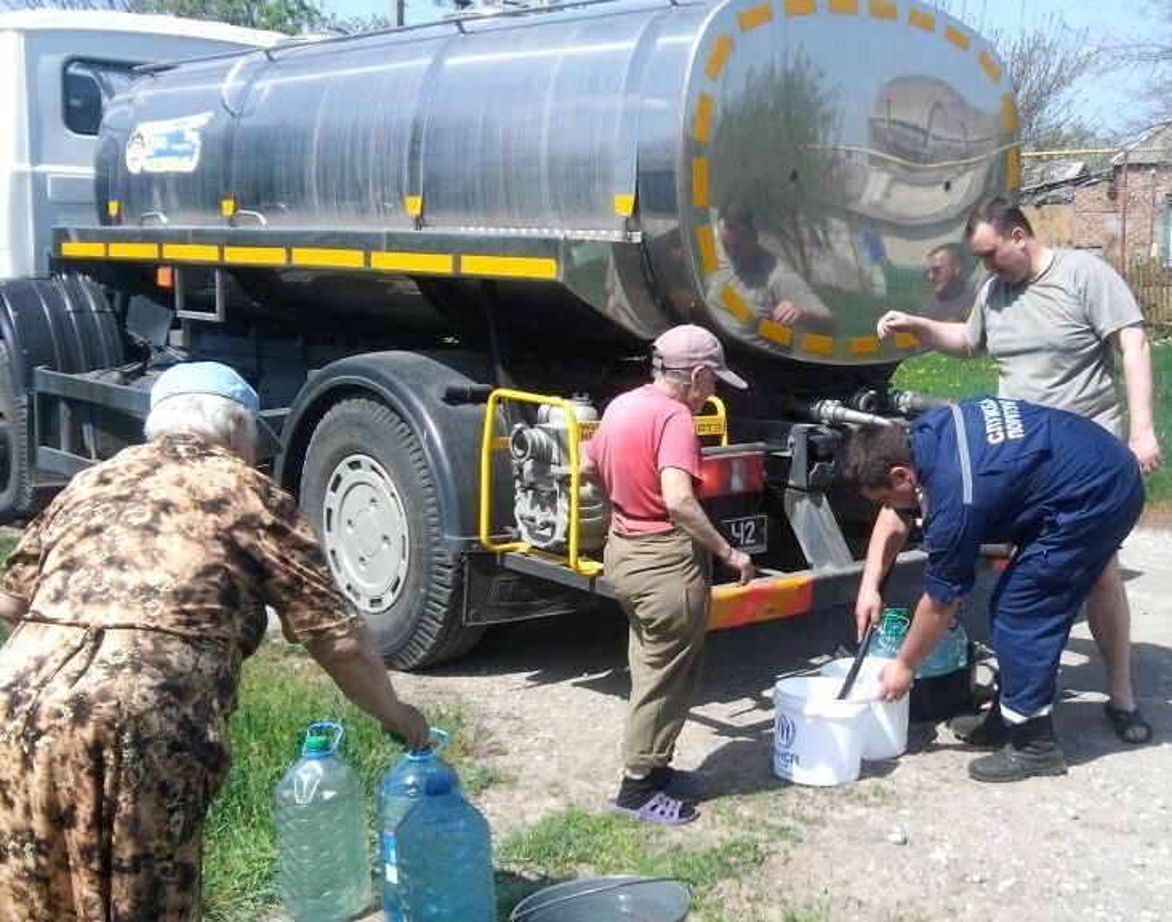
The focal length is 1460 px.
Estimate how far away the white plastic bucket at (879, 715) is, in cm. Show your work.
Edges: (845, 658), (894, 758)
Actual span ≈ 36.7 cm
Span in the image = √((894 − 845)² + (758 − 658)²) = 111 px
Distance from the camera = focal length × actual span / span in the image = 1460 × 36.7 / 111 = 482.7 cm
